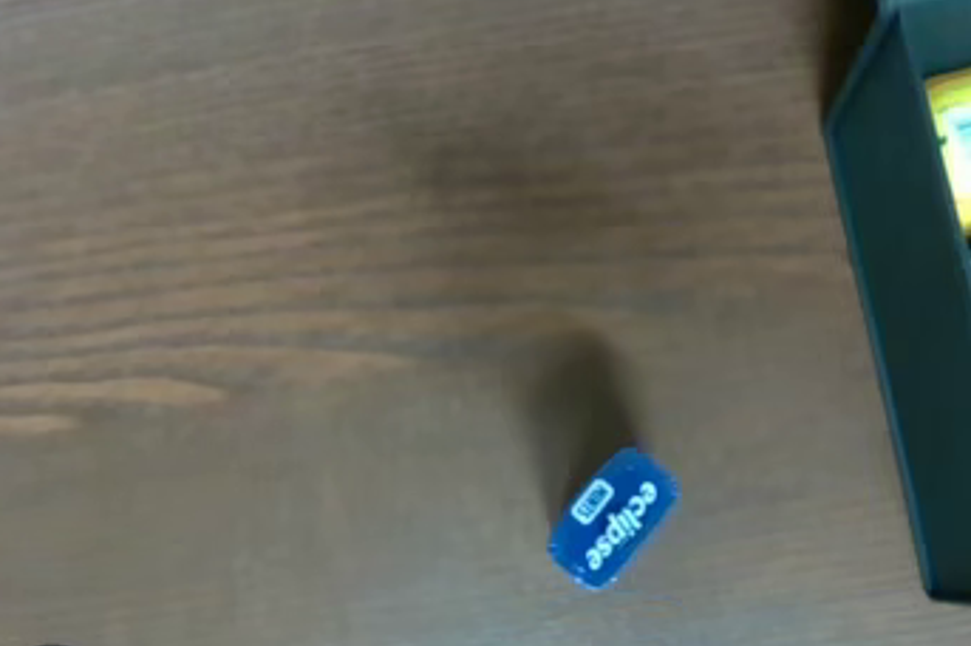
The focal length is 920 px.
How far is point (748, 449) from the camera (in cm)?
33.4
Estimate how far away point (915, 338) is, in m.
0.303
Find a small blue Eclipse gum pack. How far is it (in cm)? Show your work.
Position in the image: (610, 519)
Endpoints: (569, 570), (656, 465)
Apparent size = √((656 − 569)² + (570 − 465)²) = 136 px
Actual size ≈ 3.8 cm
Depth = focal length × actual size / apparent size = 920 × 3.8 / 136 = 25.7 cm
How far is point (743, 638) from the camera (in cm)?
32.1
